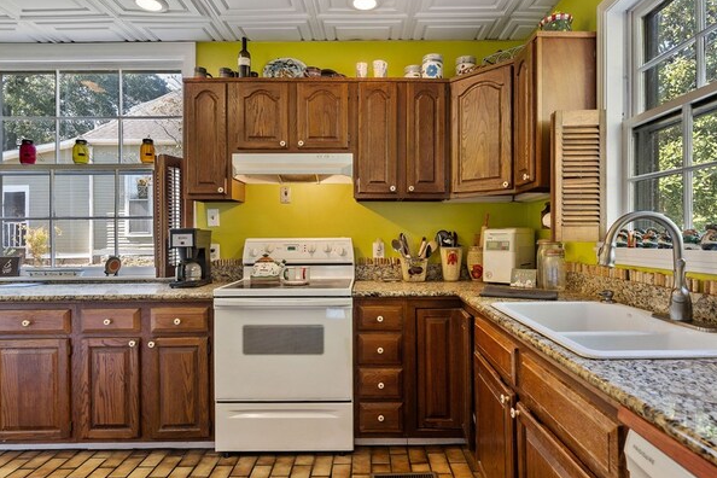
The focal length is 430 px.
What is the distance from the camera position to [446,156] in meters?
2.69

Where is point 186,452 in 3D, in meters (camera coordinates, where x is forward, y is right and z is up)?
(2.39, -0.95, -1.18)

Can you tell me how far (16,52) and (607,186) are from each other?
3.85 meters

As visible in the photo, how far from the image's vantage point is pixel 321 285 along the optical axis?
2.54 m

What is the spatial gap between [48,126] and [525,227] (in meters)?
3.43

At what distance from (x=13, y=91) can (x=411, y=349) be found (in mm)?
3332

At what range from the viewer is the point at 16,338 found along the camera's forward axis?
7.75ft

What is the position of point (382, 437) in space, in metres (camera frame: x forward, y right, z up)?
(2.39, 0.13, -1.11)

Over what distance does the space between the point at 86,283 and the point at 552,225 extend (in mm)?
2907

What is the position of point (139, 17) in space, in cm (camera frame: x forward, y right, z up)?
(273, -137, 138)

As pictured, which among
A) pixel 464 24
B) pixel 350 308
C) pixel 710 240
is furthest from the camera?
pixel 464 24

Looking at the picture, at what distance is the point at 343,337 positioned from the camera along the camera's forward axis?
233 centimetres

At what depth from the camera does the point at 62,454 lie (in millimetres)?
2379

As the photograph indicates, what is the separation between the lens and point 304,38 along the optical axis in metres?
2.97

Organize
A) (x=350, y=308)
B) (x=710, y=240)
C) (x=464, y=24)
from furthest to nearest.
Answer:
(x=464, y=24)
(x=350, y=308)
(x=710, y=240)

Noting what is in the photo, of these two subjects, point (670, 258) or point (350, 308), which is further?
point (350, 308)

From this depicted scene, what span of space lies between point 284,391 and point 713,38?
94.3 inches

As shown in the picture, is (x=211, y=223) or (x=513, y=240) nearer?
(x=513, y=240)

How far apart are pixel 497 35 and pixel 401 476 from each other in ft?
9.14

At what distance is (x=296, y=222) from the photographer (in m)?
3.02

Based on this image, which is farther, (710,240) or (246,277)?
(246,277)

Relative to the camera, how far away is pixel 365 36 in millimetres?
2951

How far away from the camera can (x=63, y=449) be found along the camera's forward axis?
7.93 feet
